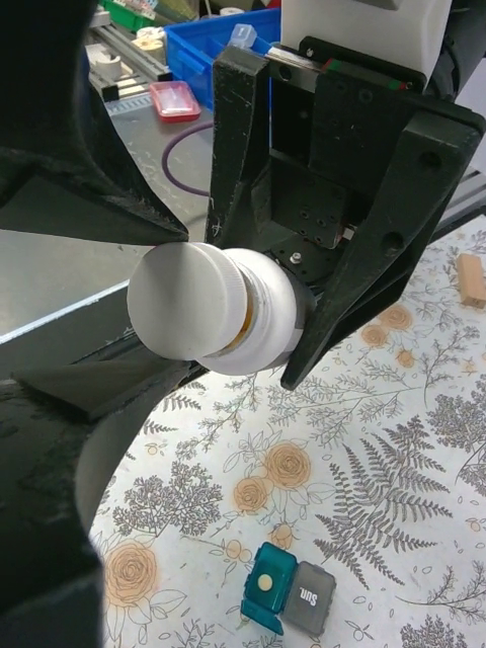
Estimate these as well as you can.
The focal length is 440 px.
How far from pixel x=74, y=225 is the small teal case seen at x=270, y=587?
0.299 metres
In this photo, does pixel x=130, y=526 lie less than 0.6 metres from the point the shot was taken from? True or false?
true
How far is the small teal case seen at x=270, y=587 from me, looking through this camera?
0.308 metres
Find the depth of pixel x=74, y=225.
0.096 metres
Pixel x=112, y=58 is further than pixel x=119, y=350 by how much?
0.365 metres
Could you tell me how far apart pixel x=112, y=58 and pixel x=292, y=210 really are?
0.770 metres
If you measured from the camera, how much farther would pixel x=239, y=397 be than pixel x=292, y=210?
0.189 metres
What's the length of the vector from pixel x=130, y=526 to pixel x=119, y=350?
0.162 metres
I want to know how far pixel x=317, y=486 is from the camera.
0.374 metres
